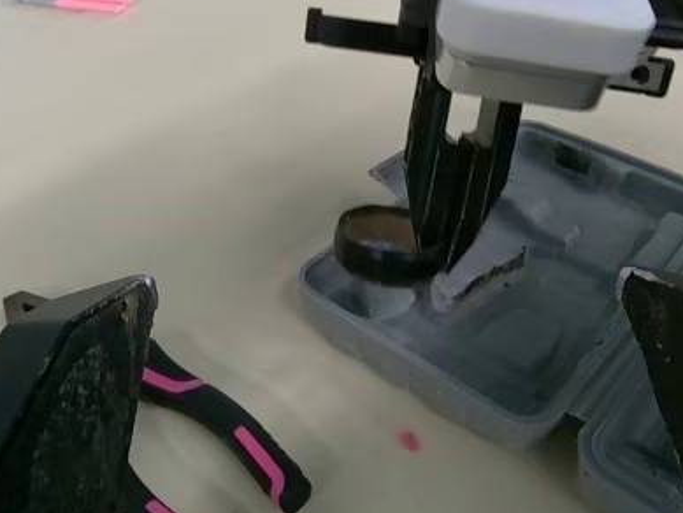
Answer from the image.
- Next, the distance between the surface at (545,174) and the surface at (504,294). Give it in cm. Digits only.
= 10.7
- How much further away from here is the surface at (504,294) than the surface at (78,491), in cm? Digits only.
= 22.1
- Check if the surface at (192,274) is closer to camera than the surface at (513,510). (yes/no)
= No.
